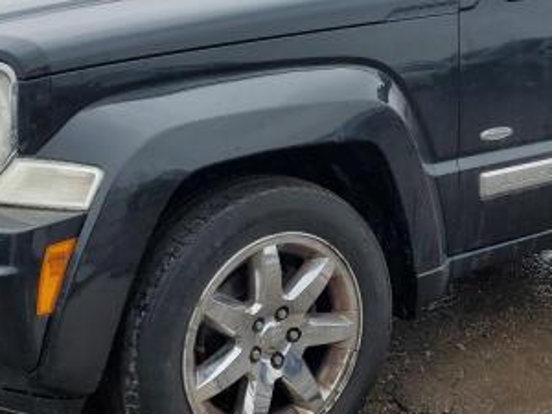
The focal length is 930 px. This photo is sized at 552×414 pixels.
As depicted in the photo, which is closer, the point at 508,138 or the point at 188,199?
the point at 188,199

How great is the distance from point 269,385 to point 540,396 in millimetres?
1011

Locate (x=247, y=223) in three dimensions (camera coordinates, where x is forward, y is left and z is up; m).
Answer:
(2.39, 0.07, -0.04)

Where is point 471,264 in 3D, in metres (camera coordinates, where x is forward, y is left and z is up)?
(2.98, -0.63, -0.18)

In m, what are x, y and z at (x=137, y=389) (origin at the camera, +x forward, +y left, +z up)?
(2.33, 0.34, -0.44)

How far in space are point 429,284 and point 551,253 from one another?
193cm

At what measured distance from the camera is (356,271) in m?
2.62

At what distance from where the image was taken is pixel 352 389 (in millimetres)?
2704

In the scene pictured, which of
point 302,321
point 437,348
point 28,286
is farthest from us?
point 437,348

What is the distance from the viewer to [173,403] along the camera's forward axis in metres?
2.36

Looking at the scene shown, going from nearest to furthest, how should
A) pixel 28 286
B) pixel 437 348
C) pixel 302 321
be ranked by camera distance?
pixel 28 286
pixel 302 321
pixel 437 348

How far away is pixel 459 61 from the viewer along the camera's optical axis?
278 cm

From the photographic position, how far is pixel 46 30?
7.50ft

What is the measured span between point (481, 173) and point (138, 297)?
1.17m

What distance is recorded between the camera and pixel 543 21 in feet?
9.68

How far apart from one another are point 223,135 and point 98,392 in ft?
2.62

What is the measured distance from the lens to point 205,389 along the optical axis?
2430 mm

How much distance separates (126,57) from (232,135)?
0.32 metres

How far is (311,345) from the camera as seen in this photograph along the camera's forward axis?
260 centimetres

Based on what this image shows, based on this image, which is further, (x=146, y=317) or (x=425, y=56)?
(x=425, y=56)

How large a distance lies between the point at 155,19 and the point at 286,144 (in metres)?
0.46

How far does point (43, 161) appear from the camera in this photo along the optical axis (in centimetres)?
219
